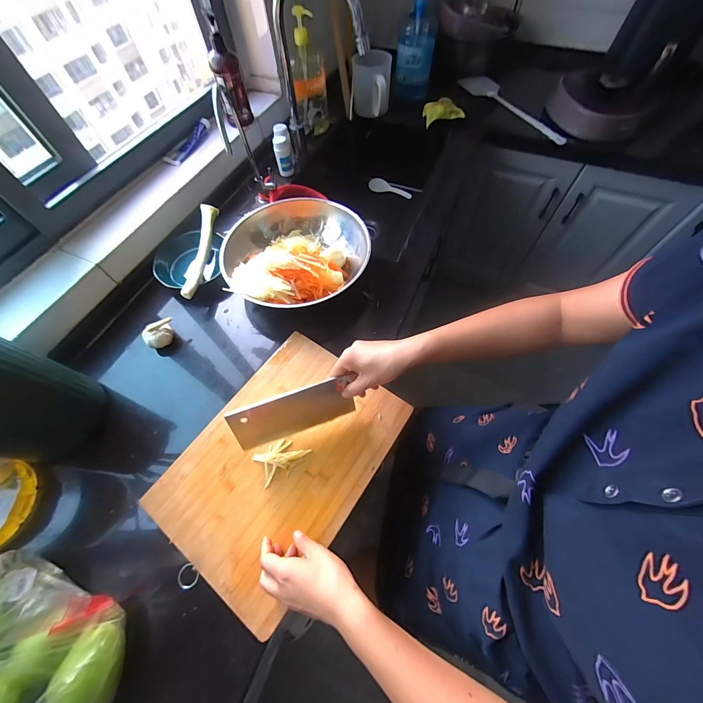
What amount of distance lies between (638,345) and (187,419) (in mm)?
862

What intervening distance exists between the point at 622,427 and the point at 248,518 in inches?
18.04

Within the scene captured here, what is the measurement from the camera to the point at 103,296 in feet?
2.12

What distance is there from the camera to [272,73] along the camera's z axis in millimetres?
873

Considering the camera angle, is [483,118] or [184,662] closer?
[184,662]

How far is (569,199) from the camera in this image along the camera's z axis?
101.4cm

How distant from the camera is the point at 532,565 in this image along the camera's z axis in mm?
290

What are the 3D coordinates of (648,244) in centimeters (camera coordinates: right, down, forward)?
(99.6, -35.9, 102.1)

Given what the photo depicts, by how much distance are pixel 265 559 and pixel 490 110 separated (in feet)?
4.77

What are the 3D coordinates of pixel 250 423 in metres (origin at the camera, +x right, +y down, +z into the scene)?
(-0.152, 0.110, 0.461)

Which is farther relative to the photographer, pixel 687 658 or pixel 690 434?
pixel 690 434

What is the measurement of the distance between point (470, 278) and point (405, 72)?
754mm

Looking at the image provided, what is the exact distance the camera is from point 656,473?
19.9cm

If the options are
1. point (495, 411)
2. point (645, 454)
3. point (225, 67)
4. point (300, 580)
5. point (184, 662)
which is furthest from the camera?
point (225, 67)

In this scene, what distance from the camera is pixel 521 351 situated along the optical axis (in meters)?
0.41

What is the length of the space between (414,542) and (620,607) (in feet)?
1.20

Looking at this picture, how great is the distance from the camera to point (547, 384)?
623 mm

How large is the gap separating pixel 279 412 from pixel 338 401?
107 mm

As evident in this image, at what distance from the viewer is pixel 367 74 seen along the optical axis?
0.91 m

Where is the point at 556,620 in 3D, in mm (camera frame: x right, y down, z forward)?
(156, 204, 231)

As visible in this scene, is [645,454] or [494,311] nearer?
[645,454]

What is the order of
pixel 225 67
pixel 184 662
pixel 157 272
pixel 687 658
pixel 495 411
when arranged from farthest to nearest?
pixel 225 67 → pixel 157 272 → pixel 495 411 → pixel 184 662 → pixel 687 658

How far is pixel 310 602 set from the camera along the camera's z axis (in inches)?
13.04
